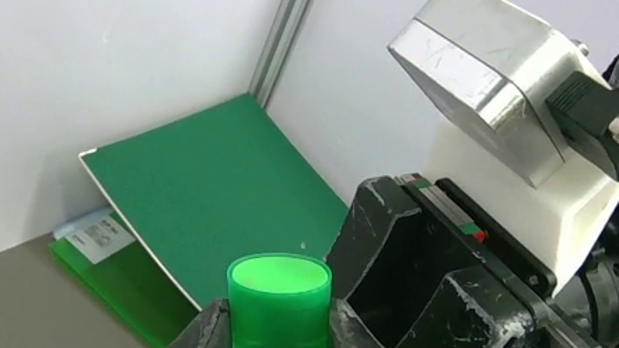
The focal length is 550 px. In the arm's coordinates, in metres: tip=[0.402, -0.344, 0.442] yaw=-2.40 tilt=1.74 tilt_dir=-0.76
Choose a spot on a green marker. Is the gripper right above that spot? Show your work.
Green marker: at (277, 293)
Going straight down, the gripper lands at: (278, 312)
Error right in the image ~ -0.005 m
Error up in the image ~ -0.010 m (measured parallel to the ground, though from here the point appears above the landing spot)
Image right, in the arm's axes = (cos(yaw), sin(yaw)) = (cos(-2.40), sin(-2.40)) = (-0.737, -0.675)
Image up, in the arm's axes = (-sin(yaw), cos(yaw)) = (0.675, -0.737)
Move = error right * image right + error up * image up = -0.005 * (-0.737, -0.675) + (-0.010) * (0.675, -0.737) = (-0.003, 0.011) m
New position = tip + move = (0.402, -0.344) + (-0.003, 0.011) = (0.399, -0.333) m
Distance to move = sqrt((-0.003)**2 + 0.011**2) = 0.011 m
Lined up (within 0.02 m)? 0.011 < 0.02, so yes
